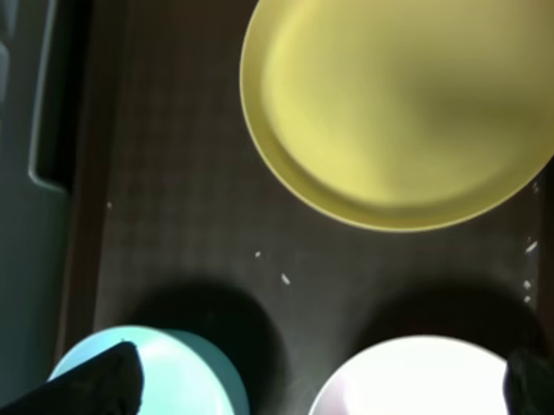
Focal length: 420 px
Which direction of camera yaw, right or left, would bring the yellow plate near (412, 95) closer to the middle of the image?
Right
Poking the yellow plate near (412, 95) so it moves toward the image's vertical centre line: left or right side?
Right
